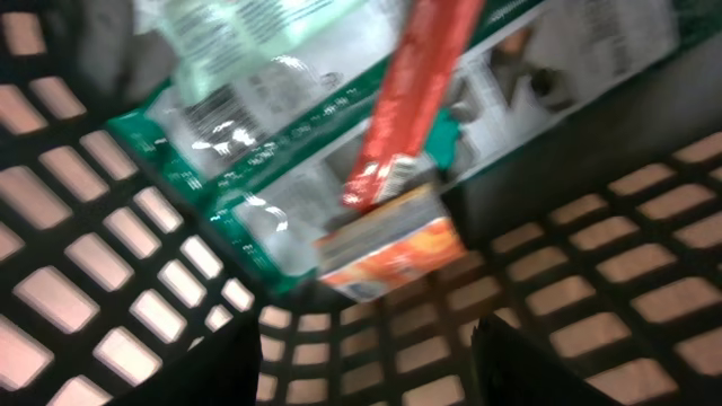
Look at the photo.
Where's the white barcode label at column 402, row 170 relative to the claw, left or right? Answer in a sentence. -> Aligning the TCP with the white barcode label at column 402, row 170 requires a shift to the right.
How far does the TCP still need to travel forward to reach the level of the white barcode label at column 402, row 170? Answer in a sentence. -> The approach-axis offset between the TCP and the white barcode label at column 402, row 170 is 11.5 cm.
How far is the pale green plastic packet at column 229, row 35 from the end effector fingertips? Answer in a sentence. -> The separation between the fingertips and the pale green plastic packet at column 229, row 35 measures 13.9 cm.
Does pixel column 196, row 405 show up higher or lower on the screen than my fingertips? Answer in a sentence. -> Pixel column 196, row 405 is lower in the photo.
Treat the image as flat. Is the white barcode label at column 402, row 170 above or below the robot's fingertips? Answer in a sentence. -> The white barcode label at column 402, row 170 appears above the robot's fingertips in the image.
